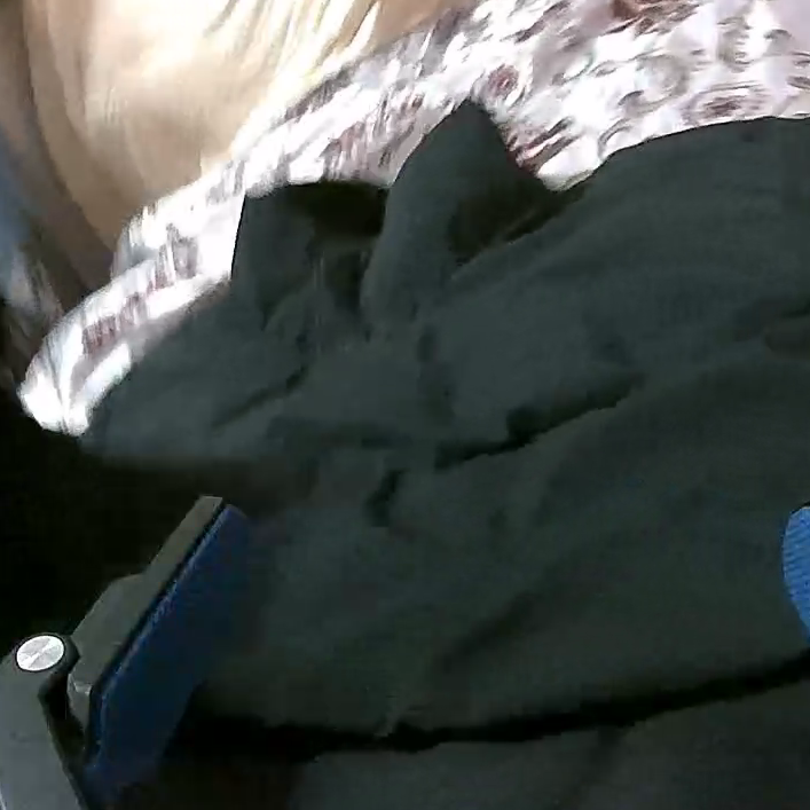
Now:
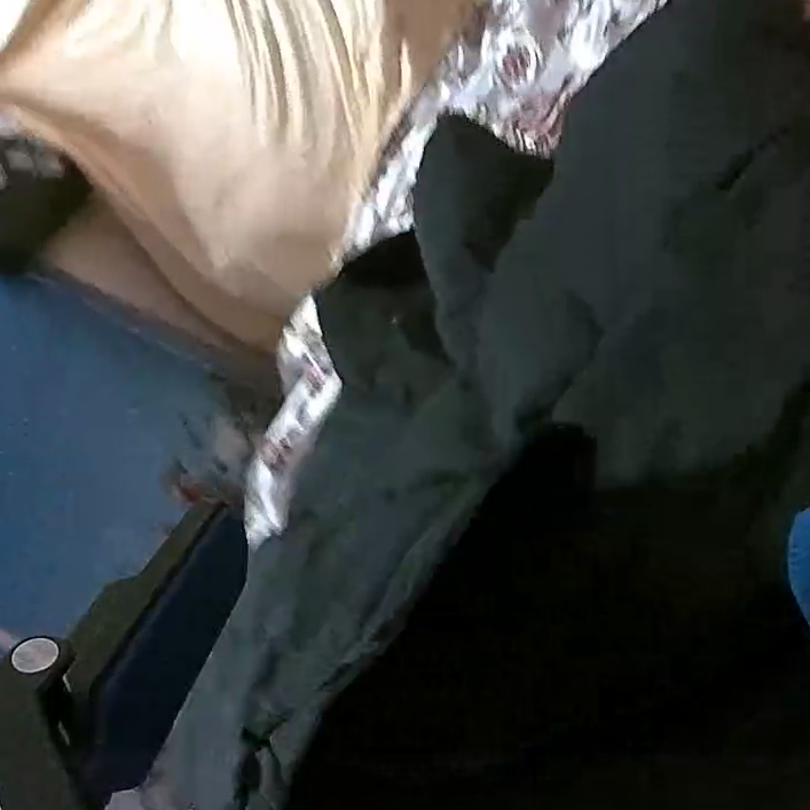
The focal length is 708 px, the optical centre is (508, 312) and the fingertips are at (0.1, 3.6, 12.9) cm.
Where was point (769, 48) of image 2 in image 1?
out of view
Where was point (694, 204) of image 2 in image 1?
[779, 310]
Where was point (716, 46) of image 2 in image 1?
[808, 185]
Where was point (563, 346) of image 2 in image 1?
[591, 371]
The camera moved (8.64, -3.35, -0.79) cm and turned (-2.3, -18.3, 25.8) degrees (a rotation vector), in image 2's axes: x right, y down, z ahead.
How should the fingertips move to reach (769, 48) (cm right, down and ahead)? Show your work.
In image 1: out of view, so can't triangulate
Depth by eye ≈ 20.6 cm
Right of the camera ≈ 8.4 cm
Down from the camera ≈ -8.5 cm
From the fingertips = (right, down, depth) − fingertips = (8.4, -8.5, 20.6) − (0.1, 3.6, 12.9) = (8.3, -12.1, 7.7) cm
Would the fingertips close on that exact spot? no
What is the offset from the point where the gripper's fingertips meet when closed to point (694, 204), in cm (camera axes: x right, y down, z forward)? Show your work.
In image 1: (779, 310)
Lens distortion: small
With the camera's turn undone = (779, 310) rotated by (2.3, 18.3, -25.8) degrees = (1036, 80)
Parallax in x = 1036 − 694 = 342 px
Pixels from centre = 1036 − 508 = 528 px
Depth = (focal length × move right − pixels from centre × move ahead) ÷ parallax = (708 × 8.64 − 528 × (-0.79)) ÷ 342 = (6117.12 − (-417.12)) ÷ 342 = 6534.24 ÷ 342 = 19.1 cm
Right of the camera ≈ 5.2 cm
Down from the camera ≈ -3.0 cm
From the fingertips = (right, down, depth) − fingertips = (5.2, -3.0, 19.1) − (0.1, 3.6, 12.9) = (5.1, -6.6, 6.2) cm
Would the fingertips close on that exact spot? no
